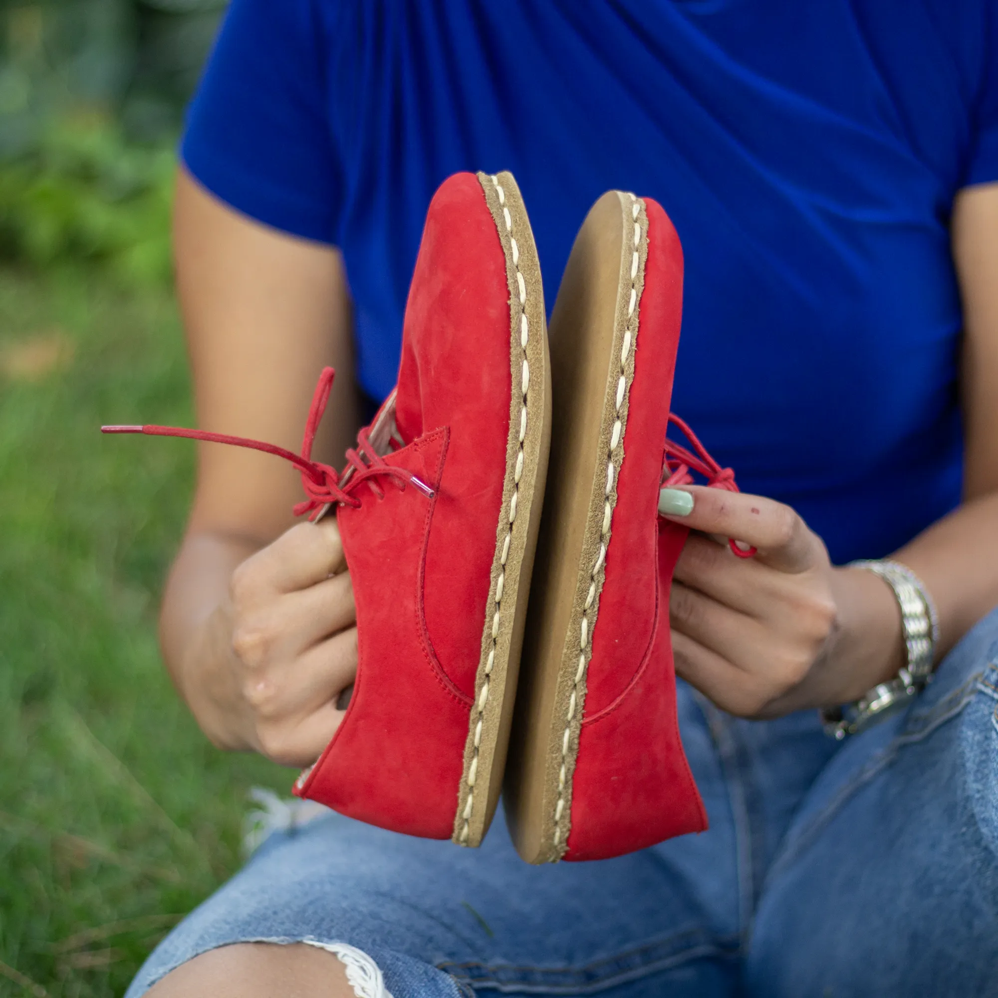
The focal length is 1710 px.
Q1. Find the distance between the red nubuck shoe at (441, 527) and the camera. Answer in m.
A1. 0.63m

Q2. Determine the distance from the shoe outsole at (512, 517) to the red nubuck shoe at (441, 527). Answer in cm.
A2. 3cm

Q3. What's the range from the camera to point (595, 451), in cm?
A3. 60cm

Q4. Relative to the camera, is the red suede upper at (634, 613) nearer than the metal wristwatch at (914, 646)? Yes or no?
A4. Yes

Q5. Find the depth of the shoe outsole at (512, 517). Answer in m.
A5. 0.62m

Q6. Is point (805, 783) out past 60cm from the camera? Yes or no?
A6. Yes

